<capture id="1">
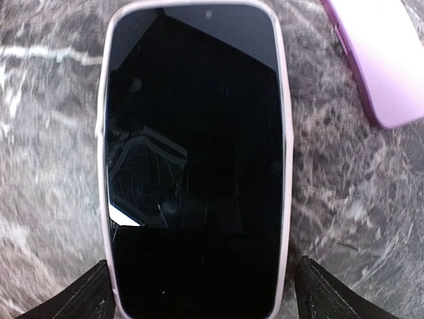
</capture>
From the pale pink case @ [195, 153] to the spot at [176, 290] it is 0.061 m.
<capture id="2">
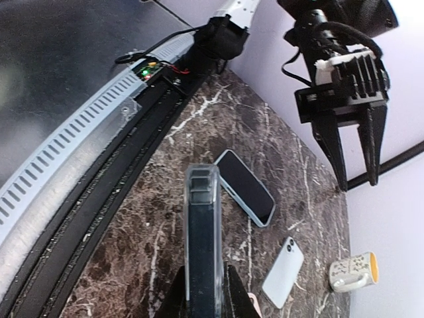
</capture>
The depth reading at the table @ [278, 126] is 0.645 m.
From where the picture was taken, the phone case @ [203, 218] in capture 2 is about 0.062 m away.
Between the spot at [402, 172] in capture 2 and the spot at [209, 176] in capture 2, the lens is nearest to the spot at [209, 176] in capture 2.
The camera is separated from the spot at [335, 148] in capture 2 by 0.186 m.
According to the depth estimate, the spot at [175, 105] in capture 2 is 0.412 m from the camera.
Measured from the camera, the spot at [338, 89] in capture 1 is 0.095 m away.
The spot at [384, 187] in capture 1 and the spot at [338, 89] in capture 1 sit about 0.058 m from each other.
